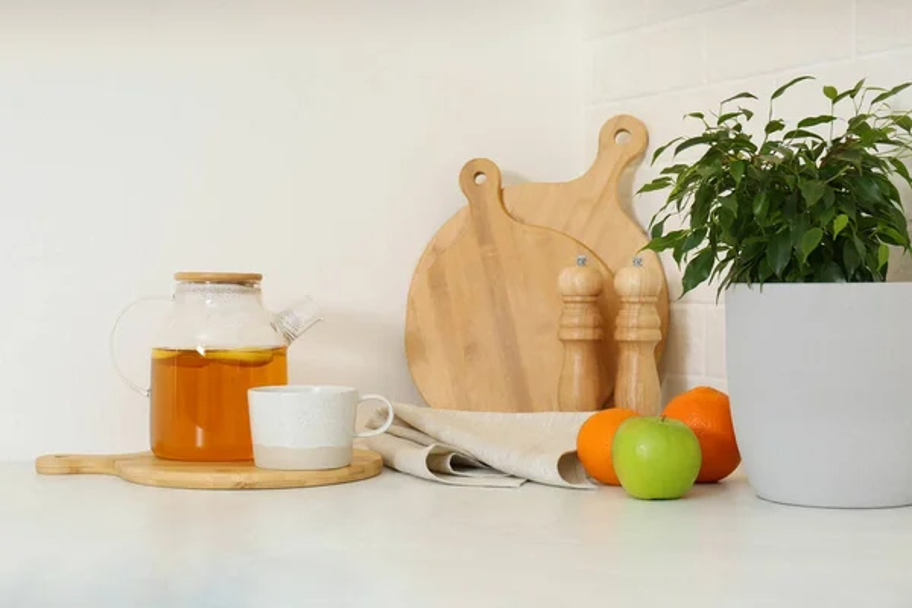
distance camera to the green apple: 1.52 m
distance between the folded cloth at (481, 447) and the wooden pepper grinder at (637, 339): 0.24 m
the white ceramic mug depth (from camera): 1.60 m
the wooden pepper grinder at (637, 339) range from camera: 1.80 m
